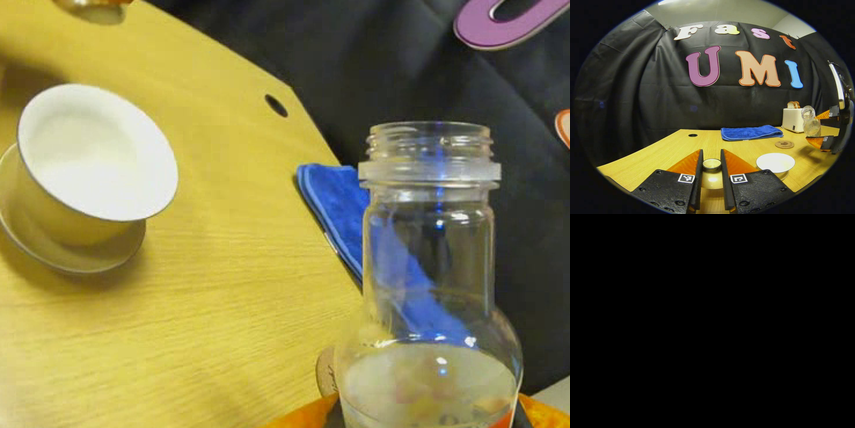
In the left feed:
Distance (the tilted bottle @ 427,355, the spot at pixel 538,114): 55.4 centimetres
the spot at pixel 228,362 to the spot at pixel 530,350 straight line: 45.2 centimetres
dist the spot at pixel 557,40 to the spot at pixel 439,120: 27.4 centimetres
